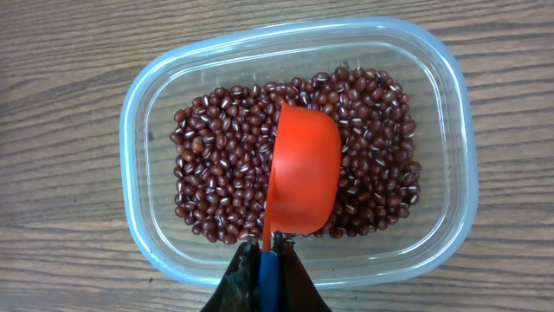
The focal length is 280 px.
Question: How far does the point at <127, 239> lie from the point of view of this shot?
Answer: The camera is 21.5 centimeters from the point at <127, 239>.

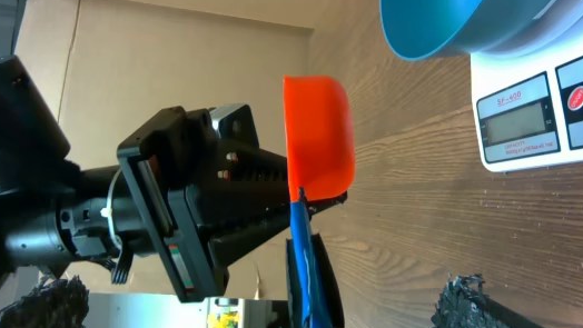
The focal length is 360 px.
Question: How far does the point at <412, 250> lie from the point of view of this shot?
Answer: The camera is 44.6 centimeters from the point at <412, 250>.

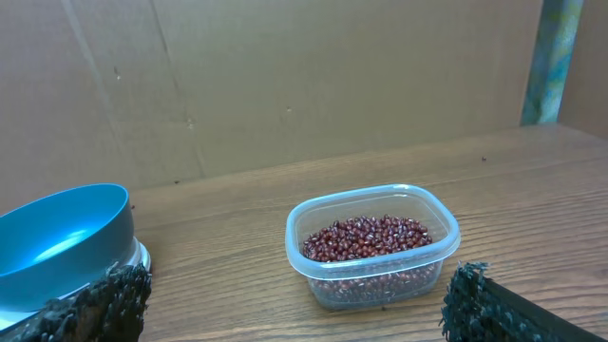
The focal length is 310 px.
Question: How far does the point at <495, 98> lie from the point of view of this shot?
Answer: The camera is 61.0 centimeters from the point at <495, 98>.

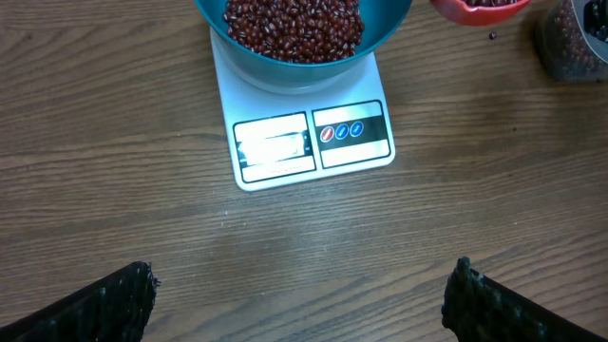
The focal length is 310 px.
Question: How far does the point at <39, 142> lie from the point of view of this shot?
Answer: The camera is 28.2 centimeters from the point at <39, 142>.

